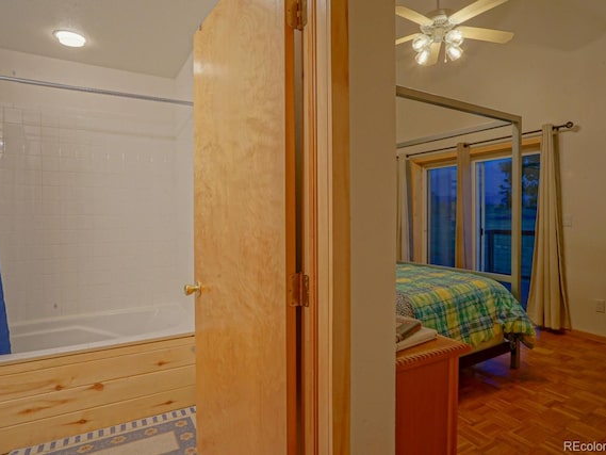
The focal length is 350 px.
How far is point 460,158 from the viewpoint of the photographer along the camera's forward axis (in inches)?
166

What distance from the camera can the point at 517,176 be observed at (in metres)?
2.72

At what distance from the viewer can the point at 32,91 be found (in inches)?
104

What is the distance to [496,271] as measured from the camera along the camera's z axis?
4.47 meters

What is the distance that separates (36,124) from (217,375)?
262cm

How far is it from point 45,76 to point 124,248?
4.85ft

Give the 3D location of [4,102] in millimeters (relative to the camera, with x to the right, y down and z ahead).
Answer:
(-2253, -941, 2562)

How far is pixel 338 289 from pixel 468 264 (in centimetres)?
404

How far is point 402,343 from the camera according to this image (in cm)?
112

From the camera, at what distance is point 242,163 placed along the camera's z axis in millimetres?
1090

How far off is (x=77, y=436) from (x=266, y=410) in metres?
1.50

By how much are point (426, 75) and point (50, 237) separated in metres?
4.60

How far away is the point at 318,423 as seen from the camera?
0.83 metres

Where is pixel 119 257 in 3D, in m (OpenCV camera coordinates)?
(-1.58, 0.26, 2.96)

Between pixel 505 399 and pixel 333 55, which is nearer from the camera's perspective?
pixel 333 55

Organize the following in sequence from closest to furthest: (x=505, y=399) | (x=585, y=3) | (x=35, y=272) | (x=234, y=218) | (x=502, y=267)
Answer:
(x=234, y=218) → (x=505, y=399) → (x=35, y=272) → (x=585, y=3) → (x=502, y=267)

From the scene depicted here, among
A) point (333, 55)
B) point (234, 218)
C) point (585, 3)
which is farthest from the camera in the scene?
point (585, 3)

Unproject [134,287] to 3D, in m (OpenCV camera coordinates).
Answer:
(-1.48, 0.52, 3.02)

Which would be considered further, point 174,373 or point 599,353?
point 599,353

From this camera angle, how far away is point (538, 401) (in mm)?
2216

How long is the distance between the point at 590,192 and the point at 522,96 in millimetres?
1188

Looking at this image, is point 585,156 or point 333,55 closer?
point 333,55

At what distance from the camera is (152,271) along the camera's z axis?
3094 millimetres
